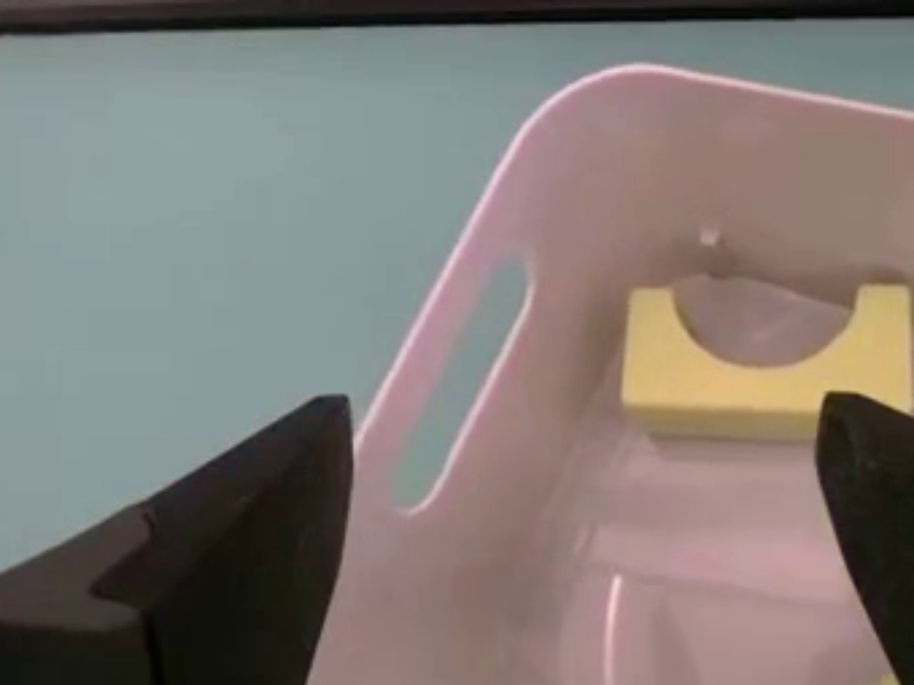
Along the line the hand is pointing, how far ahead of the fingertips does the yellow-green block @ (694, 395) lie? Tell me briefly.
8 centimetres in the pointing direction.

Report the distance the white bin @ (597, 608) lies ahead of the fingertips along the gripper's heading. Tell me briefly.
About 7 centimetres along the axis.

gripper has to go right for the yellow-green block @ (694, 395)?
Yes

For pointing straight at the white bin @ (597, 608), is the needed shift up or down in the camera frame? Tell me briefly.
Down, in the image.

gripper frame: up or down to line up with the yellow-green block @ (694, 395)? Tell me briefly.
It's down in the gripper's frame.

